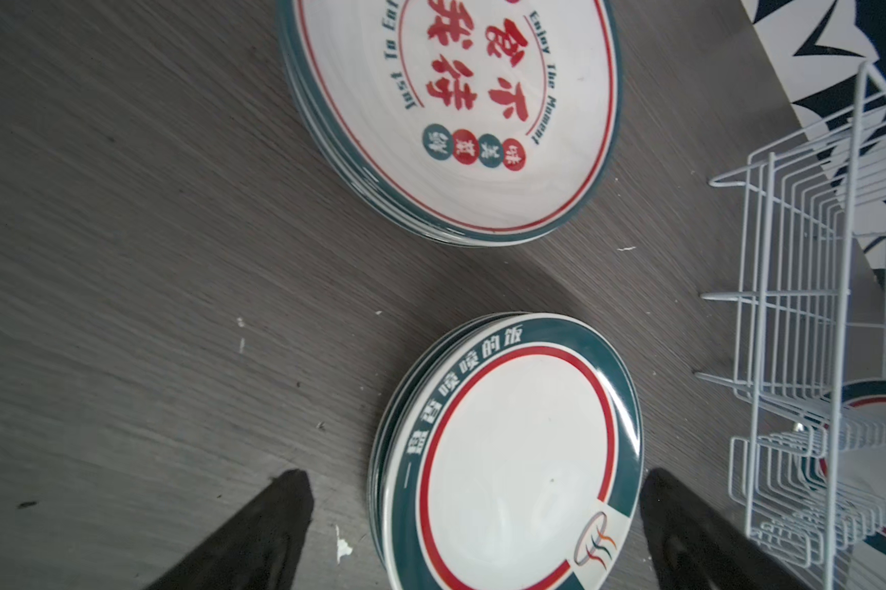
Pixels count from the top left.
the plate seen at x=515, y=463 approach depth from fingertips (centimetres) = 8.0
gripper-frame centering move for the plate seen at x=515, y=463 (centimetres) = right 2.8 and down 8.9
